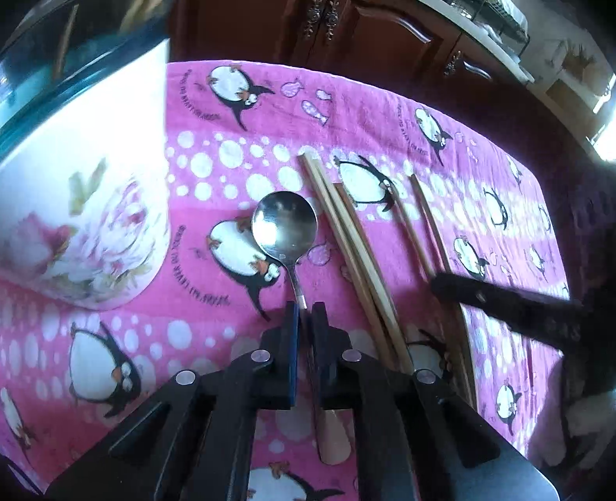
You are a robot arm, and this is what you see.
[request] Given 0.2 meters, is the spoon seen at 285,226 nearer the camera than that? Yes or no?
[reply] yes
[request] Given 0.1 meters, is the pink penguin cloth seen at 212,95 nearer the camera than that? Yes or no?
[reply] no
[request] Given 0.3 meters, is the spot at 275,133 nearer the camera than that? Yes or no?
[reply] yes
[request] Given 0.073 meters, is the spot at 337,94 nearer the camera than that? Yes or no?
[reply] no
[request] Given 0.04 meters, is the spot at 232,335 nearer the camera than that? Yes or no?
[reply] no
